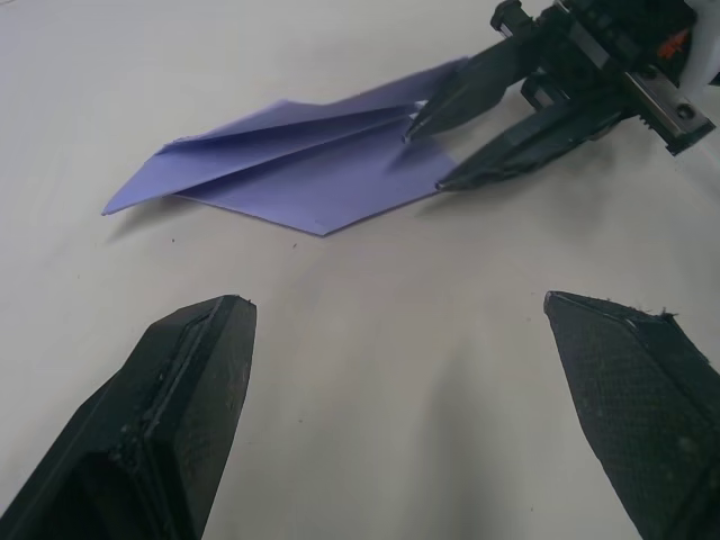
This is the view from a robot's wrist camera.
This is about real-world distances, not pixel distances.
1. How long would a straight line from the spot at <363, 344> to the spot at <180, 329> be?
Around 9.4 centimeters.
2. how far apart the spot at <110, 380> and the spot at <325, 224>
Around 12.8 centimeters.
3. The spot at <180, 329>: more than 13 centimeters from the lens or not? (yes/no)
No.
4. How far does the spot at <110, 380> lie from the point of view of this shot?
Around 6.5 centimeters.
